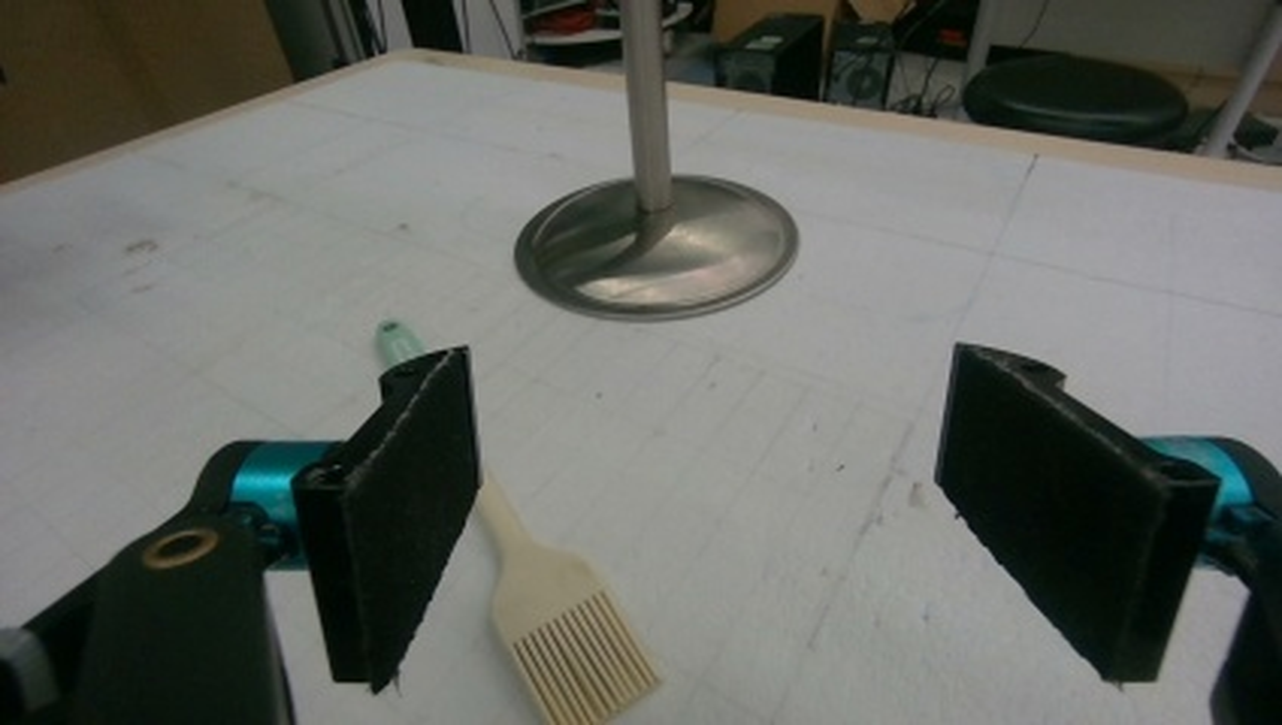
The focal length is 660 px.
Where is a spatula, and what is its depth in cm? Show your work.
Pixel: (585, 669)
Edge pixels: (497, 625), (591, 570)
Size in the image = sqrt((591 - 497)^2 + (625 - 570)^2) = 109 px
True size: about 3.0 cm
Depth = focal length * true size / size in the image = 660 * 3.0 / 109 = 18.2 cm
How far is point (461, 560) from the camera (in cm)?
20.3
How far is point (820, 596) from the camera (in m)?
0.186
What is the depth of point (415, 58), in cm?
68.8
